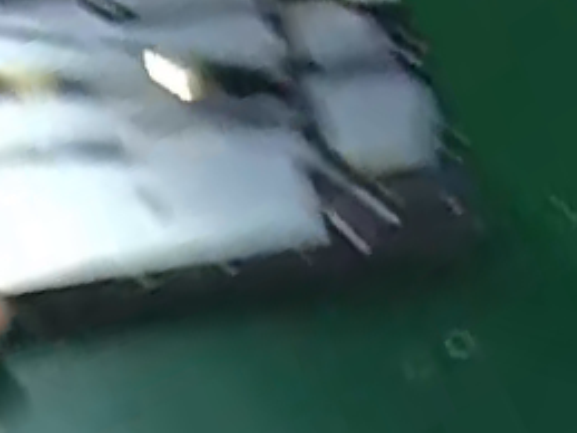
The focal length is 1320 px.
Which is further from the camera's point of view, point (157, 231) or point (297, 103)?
point (297, 103)

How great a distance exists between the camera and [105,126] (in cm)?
52.4

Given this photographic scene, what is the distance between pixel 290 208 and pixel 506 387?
4.34 inches

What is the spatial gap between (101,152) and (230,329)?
0.089 m

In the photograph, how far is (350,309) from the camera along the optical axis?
0.498 m

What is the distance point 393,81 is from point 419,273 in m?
0.092

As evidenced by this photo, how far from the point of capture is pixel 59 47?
0.536 metres

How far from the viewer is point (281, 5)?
56.5 cm

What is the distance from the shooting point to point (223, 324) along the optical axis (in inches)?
19.44

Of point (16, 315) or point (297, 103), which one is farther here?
point (297, 103)

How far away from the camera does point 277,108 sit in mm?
538

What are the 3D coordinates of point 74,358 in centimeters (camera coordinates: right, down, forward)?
(-7.9, 5.3, 48.5)

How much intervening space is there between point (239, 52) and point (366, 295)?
12.3 centimetres

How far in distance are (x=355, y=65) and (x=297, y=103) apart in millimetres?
33

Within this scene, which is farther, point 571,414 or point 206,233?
point 571,414

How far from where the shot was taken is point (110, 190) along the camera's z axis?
50.6cm

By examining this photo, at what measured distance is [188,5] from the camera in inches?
21.88

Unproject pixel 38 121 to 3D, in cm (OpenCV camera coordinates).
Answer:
(-9.9, -3.8, 52.0)

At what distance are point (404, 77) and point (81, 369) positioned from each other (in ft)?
0.590

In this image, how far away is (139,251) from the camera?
0.481 metres

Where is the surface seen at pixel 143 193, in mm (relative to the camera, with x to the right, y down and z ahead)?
(-55, -9, 501)
